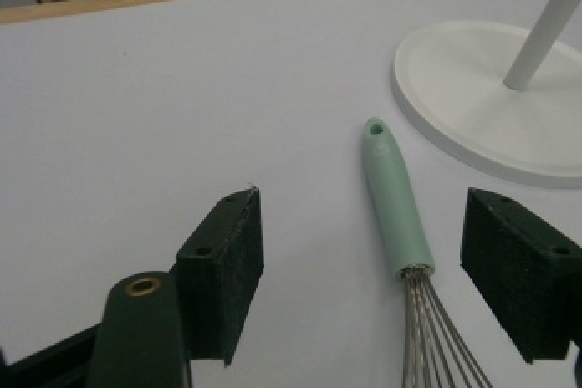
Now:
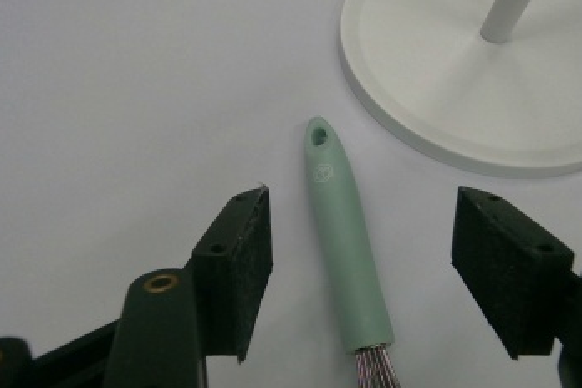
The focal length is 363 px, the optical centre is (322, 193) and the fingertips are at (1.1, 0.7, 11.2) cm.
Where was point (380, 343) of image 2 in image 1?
[424, 265]
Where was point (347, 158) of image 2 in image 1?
[399, 148]
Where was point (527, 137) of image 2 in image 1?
[543, 155]
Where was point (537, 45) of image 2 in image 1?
[549, 96]
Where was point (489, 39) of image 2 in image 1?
[510, 86]
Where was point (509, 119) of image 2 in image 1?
[528, 141]
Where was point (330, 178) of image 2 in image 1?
[386, 153]
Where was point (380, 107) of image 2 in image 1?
[425, 120]
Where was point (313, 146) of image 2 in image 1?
[371, 135]
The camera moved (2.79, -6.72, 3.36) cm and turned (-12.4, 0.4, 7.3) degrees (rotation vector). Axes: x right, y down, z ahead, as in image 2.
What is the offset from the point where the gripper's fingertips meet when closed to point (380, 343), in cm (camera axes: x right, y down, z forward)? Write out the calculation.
Match in image 1: (424, 265)
Lens distortion: small
With the camera's turn undone = (424, 265) rotated by (12.4, -0.4, -7.3) degrees = (423, 173)
Shift in y = 173 − 343 = -170 px
Pixels from centre = 173 − 193 = -20 px
Depth = (focal length × move down − pixels from centre × move ahead) / shift = (363 × (-6.72) − (-20) × 3.36) / (-170) = (-2439.36 − (-67.2)) / (-170) = -2372.16 / (-170) = 14.0 cm
Right of the camera = (x − centre x) × depth / focal length = (380 − 322) × 14.0 / 363 = 2.2 cm
Down from the camera = (y − centre y) × depth / focal length = (343 − 193) × 14.0 / 363 = 5.8 cm
Offset = (right, down, depth) − fingertips = (2.2, 5.8, 14.0) − (1.1, 0.7, 11.2) = (1.1, 5.1, 2.8) cm
If I closed now, would that point be between the fingertips? no
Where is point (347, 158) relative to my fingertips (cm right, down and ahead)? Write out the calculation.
Match in image 1: (399, 148)
Lens distortion: small
With the camera's turn undone = (399, 148) rotated by (12.4, -0.4, -7.3) degrees = (389, 55)
Shift in y = 55 − 158 = -103 px
Pixels from centre = 55 − 193 = -138 px
Depth = (focal length × move down − pixels from centre × move ahead) / shift = (363 × (-6.72) − (-138) × 3.36) / (-103) = (-2439.36 − (-463.68)) / (-103) = -1975.68 / (-103) = 19.2 cm
Right of the camera = (x − centre x) × depth / focal length = (347 − 322) × 19.2 / 363 = 1.3 cm
Down from the camera = (y − centre y) × depth / focal length = (158 − 193) × 19.2 / 363 = -1.9 cm
Offset = (right, down, depth) − fingertips = (1.3, -1.9, 19.2) − (1.1, 0.7, 11.2) = (0.2, -2.6, 8.0) cm
If I closed now, would that point be between the fingertips? no
